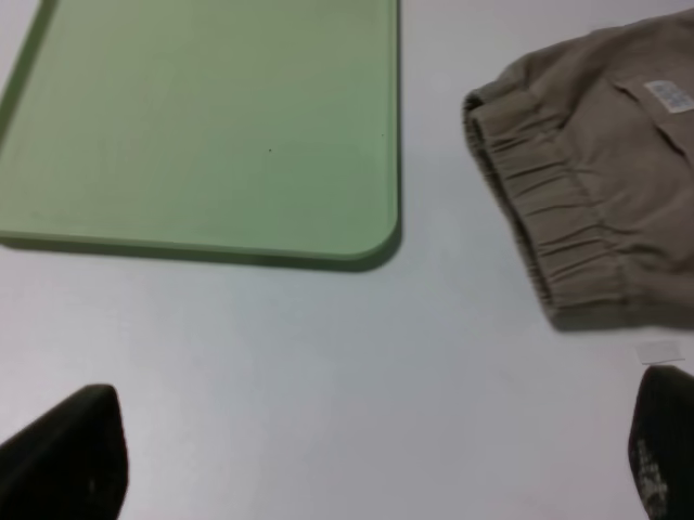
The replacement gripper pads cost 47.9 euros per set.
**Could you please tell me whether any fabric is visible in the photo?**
Yes, there is.

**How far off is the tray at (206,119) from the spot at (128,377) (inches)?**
7.5

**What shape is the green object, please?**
Rectangular with rounded corners.

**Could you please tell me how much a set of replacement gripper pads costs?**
A set of replacement gripper pads costs 47.9 euros.

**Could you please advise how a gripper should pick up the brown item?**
Pinch a fold and lift gently.

